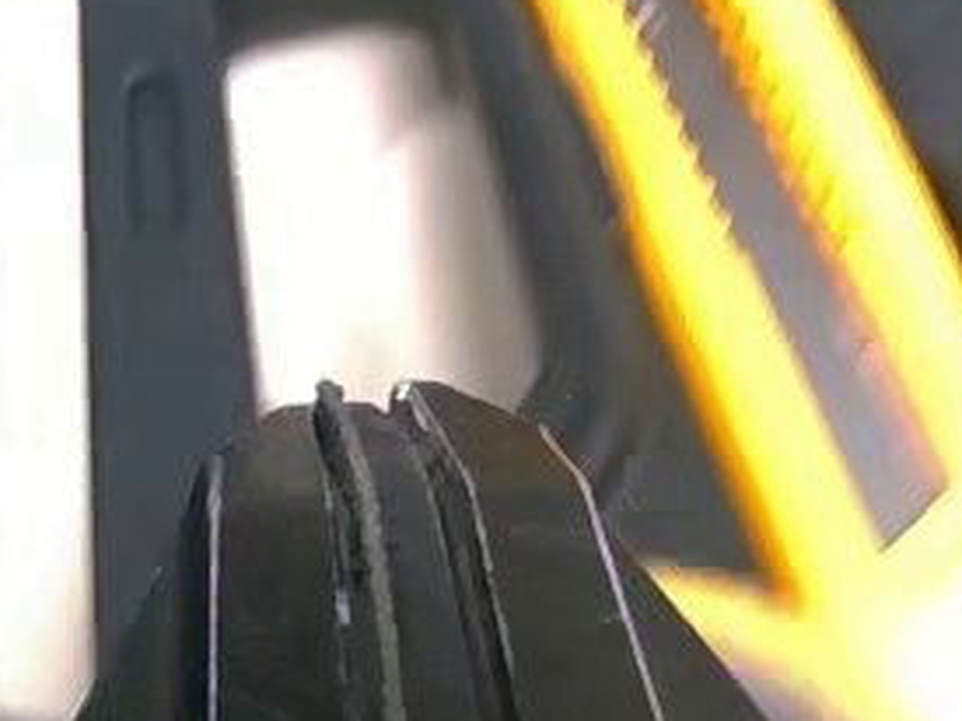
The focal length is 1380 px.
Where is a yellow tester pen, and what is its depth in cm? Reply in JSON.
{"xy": [897, 488], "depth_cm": 11.4}
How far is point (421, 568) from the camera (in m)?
0.07
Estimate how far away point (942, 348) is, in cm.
11.8
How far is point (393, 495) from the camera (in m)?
0.07
